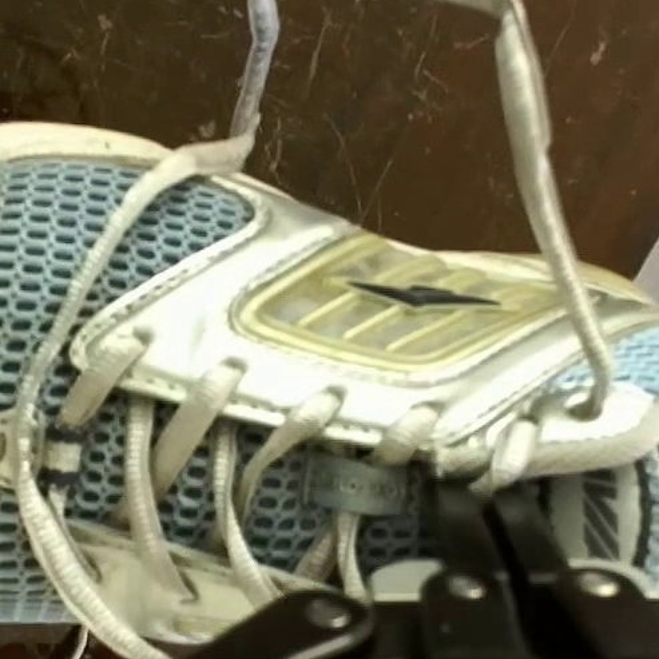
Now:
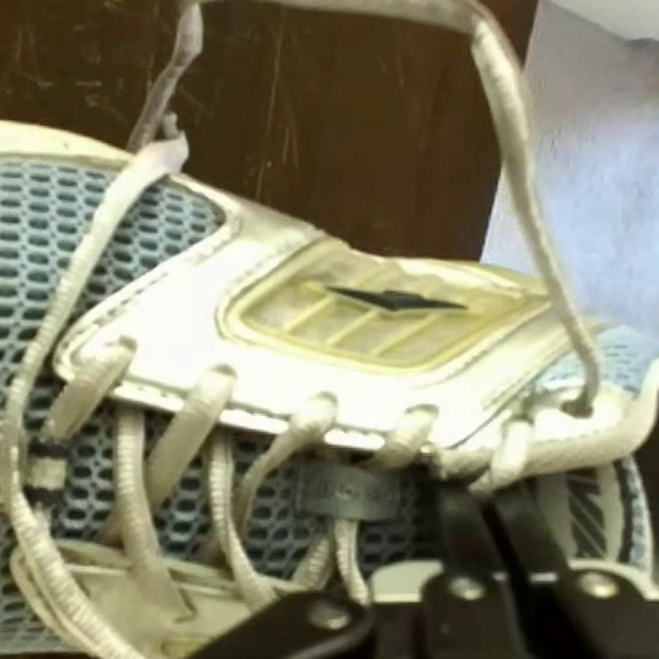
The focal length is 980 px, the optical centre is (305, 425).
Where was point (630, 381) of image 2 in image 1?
moved
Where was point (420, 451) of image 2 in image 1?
moved
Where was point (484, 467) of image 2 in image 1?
moved
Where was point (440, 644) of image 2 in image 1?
on the gripper
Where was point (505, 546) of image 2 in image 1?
on the gripper
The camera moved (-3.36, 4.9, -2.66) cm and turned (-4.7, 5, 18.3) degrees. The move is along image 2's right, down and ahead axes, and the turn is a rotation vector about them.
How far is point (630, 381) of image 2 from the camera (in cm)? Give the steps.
Same point in image 1: it moved, so can't triangulate
Estimated depth ≈ 17.2 cm
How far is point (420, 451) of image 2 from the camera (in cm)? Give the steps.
Same point in image 1: it moved, so can't triangulate
Estimated depth ≈ 16.7 cm
